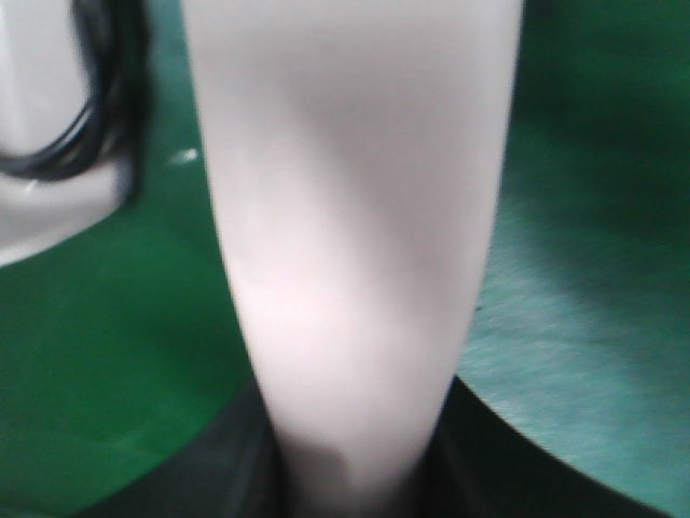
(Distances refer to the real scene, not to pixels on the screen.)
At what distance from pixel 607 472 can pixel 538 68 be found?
12.6 centimetres

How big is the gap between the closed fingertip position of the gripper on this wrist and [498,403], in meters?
0.061

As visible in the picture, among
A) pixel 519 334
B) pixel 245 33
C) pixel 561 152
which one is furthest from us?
pixel 519 334

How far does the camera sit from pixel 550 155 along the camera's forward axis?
126 millimetres

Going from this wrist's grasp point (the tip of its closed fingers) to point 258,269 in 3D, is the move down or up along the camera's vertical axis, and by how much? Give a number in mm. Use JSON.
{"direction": "up", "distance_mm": 26}

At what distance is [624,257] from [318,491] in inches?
4.17

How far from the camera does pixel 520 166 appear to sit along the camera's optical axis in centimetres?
12.9

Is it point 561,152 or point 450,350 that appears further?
point 561,152

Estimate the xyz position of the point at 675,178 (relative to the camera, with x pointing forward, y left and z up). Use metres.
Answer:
(0.125, -0.077, 0.014)

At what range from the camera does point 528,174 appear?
129mm

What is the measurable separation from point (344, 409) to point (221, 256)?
5.8 centimetres

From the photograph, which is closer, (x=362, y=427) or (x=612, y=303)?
(x=362, y=427)

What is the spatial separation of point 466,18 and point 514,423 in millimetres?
130

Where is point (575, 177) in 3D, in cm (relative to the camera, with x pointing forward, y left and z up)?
(12.8, -5.5, 1.5)

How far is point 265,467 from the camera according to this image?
7.2cm

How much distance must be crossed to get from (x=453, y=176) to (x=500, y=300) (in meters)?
0.080

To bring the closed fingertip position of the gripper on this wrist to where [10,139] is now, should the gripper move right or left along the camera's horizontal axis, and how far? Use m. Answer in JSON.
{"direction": "left", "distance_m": 0.076}

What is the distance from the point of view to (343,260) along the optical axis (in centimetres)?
7.4

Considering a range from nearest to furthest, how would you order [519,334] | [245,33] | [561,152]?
[245,33]
[561,152]
[519,334]

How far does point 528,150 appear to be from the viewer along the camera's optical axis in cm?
12.6

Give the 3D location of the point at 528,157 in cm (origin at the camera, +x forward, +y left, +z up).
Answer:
(12.7, -4.4, 1.9)

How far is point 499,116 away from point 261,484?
5.9 cm

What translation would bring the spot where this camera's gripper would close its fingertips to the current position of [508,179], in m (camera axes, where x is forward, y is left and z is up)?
(0.011, -0.040, 0.045)

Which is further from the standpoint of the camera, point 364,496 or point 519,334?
point 519,334

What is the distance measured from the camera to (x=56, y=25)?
110 millimetres

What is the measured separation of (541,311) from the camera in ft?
0.471

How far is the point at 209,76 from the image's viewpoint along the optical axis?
7.1 cm
